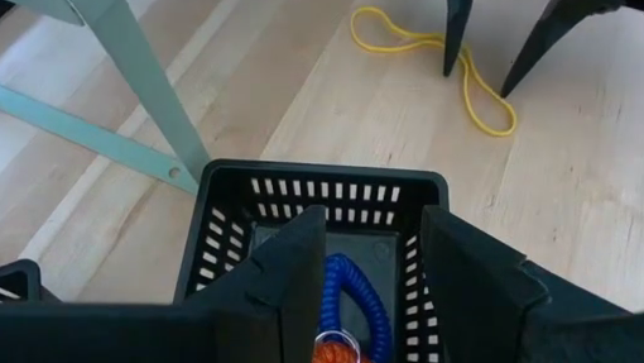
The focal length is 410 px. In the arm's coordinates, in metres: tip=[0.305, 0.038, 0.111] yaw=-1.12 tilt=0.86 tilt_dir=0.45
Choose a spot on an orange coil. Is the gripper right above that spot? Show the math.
Orange coil: pixel (335, 356)
Where the gripper would land: (354, 297)
Error right in the picture: about -0.009 m
Error up in the picture: about -0.027 m
Picture right, in the arm's axes = (cos(yaw), sin(yaw)) = (cos(-1.12), sin(-1.12)) = (0.436, -0.900)
Picture up, in the arm's axes = (-sin(yaw), cos(yaw)) = (0.900, 0.436)
Move = error right * picture right + error up * picture up = -0.009 * (0.436, -0.900) + (-0.027) * (0.900, 0.436) = (-0.028, -0.004) m
New position = tip + move = (0.305, 0.038) + (-0.028, -0.004) = (0.277, 0.034) m
Distance to move = sqrt((-0.028)^2 + (-0.004)^2) = 0.028 m
Lined up (within 0.02 m)? 0.028 >= 0.02, so no
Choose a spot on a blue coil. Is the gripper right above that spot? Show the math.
Blue coil: pixel (346, 277)
Where the gripper would land: (354, 297)
Error right in the picture: about -0.004 m
Error up in the picture: about 0.008 m
Picture right, in the arm's axes = (cos(yaw), sin(yaw)) = (cos(-1.12), sin(-1.12)) = (0.436, -0.900)
Picture up, in the arm's axes = (-sin(yaw), cos(yaw)) = (0.900, 0.436)
Move = error right * picture right + error up * picture up = -0.004 * (0.436, -0.900) + 0.008 * (0.900, 0.436) = (0.005, 0.007) m
New position = tip + move = (0.305, 0.038) + (0.005, 0.007) = (0.310, 0.045) m
Distance to move = sqrt(0.005^2 + 0.007^2) = 0.009 m
Lined up (within 0.02 m)? 0.009 < 0.02, so yes
